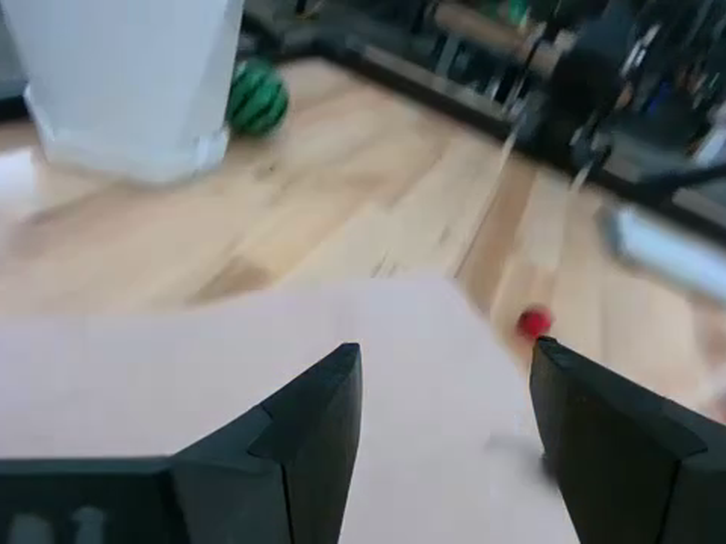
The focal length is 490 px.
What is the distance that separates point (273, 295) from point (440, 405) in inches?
4.63

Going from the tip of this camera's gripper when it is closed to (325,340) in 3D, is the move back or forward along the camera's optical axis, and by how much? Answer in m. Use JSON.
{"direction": "forward", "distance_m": 0.171}

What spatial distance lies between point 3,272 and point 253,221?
0.146 m

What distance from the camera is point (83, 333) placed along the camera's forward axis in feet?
0.786

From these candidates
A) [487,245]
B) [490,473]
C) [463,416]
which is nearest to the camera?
[490,473]

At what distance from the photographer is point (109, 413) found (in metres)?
0.211

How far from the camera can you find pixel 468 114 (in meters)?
0.696

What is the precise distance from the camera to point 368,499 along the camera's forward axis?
211 mm

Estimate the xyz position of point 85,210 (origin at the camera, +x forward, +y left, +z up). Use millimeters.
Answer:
(310, 169, 37)

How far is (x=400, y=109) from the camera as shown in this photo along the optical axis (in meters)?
0.664

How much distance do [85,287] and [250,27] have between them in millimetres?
469

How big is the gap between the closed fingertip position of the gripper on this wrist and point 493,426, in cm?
17.7

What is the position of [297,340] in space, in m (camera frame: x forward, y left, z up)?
(0.274, 0.036, -0.038)

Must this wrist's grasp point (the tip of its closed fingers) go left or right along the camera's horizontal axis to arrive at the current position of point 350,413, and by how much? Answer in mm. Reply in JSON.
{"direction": "left", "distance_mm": 20}

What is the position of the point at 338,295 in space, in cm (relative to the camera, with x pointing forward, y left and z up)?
(31.5, 1.5, -1.5)

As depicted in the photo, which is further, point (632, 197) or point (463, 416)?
point (632, 197)

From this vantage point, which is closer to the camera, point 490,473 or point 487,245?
point 490,473

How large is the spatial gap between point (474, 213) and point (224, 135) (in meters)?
0.237

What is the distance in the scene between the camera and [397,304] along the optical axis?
326 mm

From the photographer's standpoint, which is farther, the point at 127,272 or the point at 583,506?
the point at 127,272

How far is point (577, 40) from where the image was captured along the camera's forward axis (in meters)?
0.588

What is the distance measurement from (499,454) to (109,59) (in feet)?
1.021

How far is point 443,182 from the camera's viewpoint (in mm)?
512

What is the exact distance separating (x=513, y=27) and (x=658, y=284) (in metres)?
1.809

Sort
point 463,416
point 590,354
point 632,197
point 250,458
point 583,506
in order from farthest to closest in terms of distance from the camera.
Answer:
point 632,197
point 590,354
point 463,416
point 583,506
point 250,458

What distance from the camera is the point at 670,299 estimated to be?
17.96 inches

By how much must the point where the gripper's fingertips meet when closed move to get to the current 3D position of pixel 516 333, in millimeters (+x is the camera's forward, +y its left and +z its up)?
(232, -91, -24)
